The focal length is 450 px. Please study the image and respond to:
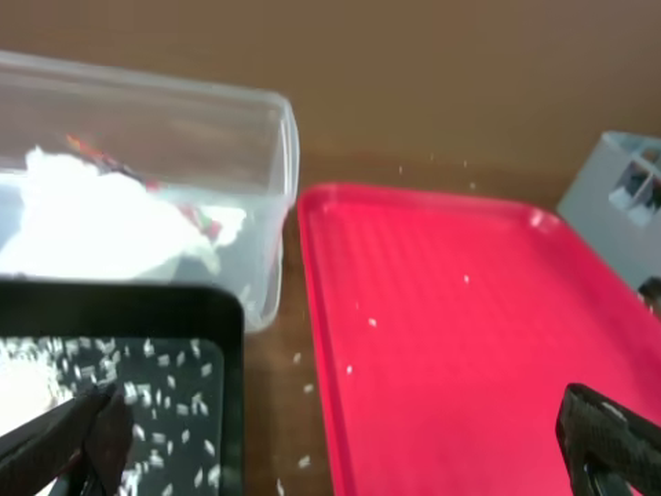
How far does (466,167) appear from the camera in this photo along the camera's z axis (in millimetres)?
600

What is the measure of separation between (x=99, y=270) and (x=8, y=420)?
99mm

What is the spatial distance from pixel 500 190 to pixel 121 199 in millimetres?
433

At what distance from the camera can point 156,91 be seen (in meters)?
0.369

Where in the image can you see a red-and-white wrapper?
(97,156)

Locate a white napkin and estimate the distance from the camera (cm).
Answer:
[97,219], 31.9 cm

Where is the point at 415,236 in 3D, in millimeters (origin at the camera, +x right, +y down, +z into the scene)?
(82, -11, 431)

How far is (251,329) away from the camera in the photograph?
11.86 inches

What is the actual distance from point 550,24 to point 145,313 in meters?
0.576

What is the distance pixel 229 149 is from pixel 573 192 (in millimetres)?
398

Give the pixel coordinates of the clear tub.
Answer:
(248, 152)

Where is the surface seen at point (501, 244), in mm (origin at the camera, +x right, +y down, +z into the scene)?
(174, -3, 447)

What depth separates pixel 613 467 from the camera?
0.244ft

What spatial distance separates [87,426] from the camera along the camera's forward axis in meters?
0.082

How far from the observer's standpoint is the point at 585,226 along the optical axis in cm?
49.3

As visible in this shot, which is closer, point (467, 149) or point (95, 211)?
point (95, 211)

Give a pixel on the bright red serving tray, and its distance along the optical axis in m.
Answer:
[456, 343], 0.323 m

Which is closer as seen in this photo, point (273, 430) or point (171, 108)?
point (273, 430)

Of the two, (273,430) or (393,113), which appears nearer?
(273,430)

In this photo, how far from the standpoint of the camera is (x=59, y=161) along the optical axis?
341 mm

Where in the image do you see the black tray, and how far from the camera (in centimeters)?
(201,310), 27.4 centimeters

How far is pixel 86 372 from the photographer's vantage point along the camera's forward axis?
0.829 feet
